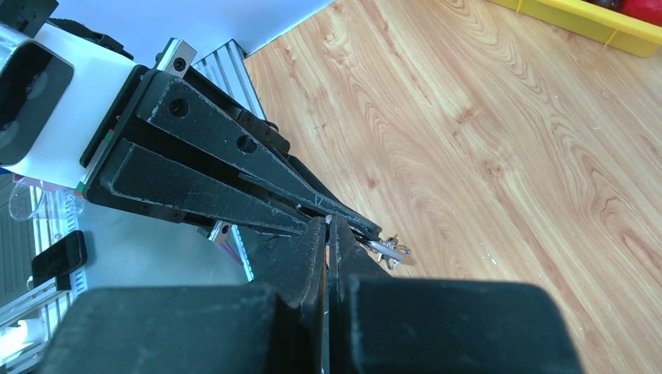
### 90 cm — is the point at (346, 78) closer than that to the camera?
yes

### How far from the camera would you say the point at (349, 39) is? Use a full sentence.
The picture puts the point at (349, 39) at a depth of 58.5 cm.

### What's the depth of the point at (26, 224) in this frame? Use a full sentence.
Along the camera's viewing axis, the point at (26, 224) is 75.2 cm out.

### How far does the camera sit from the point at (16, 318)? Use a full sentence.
The picture puts the point at (16, 318) at a depth of 66.6 cm.

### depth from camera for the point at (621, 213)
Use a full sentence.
Seen from the camera, the point at (621, 213) lies at a depth of 40.4 cm.

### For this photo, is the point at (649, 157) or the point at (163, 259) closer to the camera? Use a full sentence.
The point at (649, 157) and the point at (163, 259) differ in depth, and the closer of them is the point at (649, 157).

